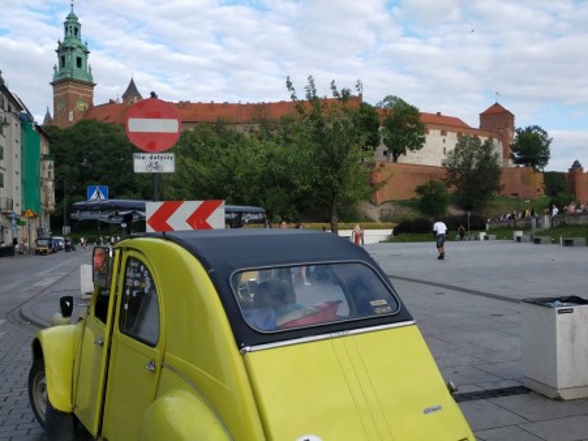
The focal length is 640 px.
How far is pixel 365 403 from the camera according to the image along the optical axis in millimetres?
2804

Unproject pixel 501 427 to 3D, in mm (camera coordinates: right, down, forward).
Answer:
(1636, 1631, 4996)

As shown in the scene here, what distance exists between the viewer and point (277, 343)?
284cm

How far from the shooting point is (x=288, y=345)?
2856mm

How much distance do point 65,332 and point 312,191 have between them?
16256 mm

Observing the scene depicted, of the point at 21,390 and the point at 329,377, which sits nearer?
the point at 329,377

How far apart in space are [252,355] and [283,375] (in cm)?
16

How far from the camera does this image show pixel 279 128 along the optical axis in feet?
241

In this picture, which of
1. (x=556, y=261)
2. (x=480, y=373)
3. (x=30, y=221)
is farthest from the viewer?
(x=30, y=221)

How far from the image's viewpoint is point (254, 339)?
110 inches

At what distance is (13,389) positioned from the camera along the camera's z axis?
6.89 metres

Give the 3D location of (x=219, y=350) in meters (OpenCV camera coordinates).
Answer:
(-0.32, 0.56, 2.75)

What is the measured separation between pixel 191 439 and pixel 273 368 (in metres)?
0.44

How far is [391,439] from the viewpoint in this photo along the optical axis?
9.01 feet

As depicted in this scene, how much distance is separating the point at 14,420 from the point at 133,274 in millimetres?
2956

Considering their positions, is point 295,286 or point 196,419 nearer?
point 196,419

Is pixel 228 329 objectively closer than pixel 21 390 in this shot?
Yes

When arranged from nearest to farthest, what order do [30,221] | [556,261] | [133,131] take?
[133,131]
[556,261]
[30,221]

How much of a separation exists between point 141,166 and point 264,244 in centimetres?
502

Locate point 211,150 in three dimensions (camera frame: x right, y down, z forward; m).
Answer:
(-6.28, -5.34, 48.80)

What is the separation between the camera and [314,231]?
371 centimetres

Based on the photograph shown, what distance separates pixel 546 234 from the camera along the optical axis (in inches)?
1883

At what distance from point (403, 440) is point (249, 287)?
3.24 feet
